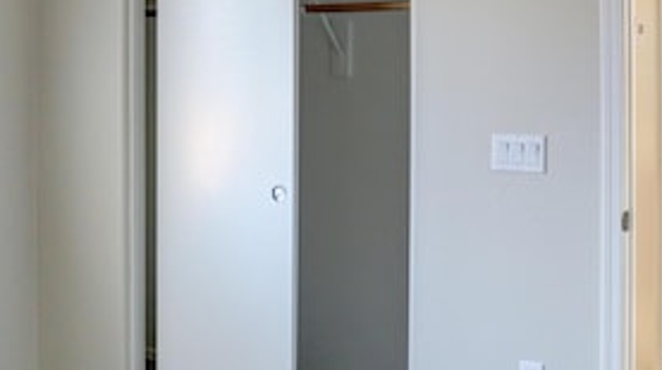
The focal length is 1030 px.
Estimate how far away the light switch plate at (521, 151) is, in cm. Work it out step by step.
Edges: (489, 153), (546, 153)
Actual size ≈ 17.5 cm
Size in pixels = 546 − 489 = 57 px
Depth = focal length × actual size / size in pixels = 1030 × 17.5 / 57 = 316.2 cm
